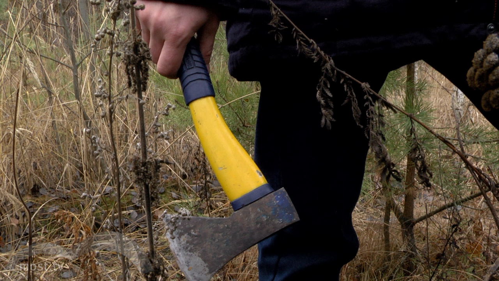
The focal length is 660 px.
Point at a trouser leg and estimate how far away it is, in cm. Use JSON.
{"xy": [310, 175], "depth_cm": 85.2}
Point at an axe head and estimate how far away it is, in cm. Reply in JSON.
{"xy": [226, 234], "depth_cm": 77.3}
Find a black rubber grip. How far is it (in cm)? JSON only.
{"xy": [194, 74], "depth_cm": 82.1}
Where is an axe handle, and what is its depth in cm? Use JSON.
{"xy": [218, 134], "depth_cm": 80.7}
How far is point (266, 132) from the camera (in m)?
0.870
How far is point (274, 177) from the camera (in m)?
0.878
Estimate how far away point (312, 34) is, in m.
0.789
